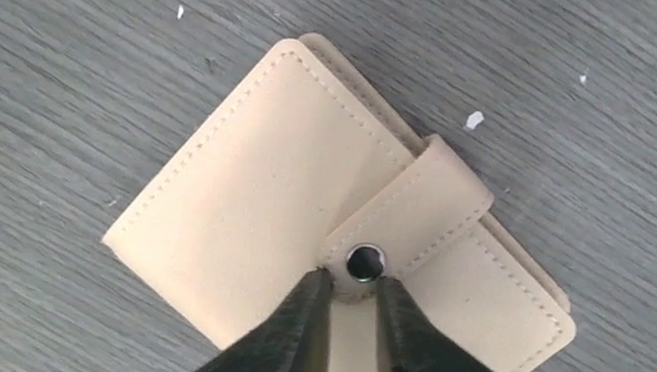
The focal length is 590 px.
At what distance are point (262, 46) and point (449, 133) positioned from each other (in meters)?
0.05

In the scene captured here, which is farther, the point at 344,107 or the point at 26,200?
the point at 26,200

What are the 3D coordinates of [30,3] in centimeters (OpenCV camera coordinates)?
(-7.7, -4.7, 15.9)

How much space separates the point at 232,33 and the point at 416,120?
2.06 inches

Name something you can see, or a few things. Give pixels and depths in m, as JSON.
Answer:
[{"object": "round snap", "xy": [363, 262], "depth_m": 0.140}]

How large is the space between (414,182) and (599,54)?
0.195 feet

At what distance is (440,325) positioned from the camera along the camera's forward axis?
146 mm

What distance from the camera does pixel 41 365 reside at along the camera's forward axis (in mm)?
181

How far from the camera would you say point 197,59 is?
0.16 metres

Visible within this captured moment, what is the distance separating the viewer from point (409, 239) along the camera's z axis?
139 mm

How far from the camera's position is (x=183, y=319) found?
173 mm

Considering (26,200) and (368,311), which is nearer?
(368,311)

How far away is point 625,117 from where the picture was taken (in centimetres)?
14.9

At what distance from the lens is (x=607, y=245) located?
0.16m

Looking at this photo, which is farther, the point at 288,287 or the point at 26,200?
the point at 26,200

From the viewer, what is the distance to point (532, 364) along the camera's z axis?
148 millimetres

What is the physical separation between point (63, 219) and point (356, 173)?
8.8cm

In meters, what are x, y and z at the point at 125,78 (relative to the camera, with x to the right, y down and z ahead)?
(-0.053, -0.028, 0.160)
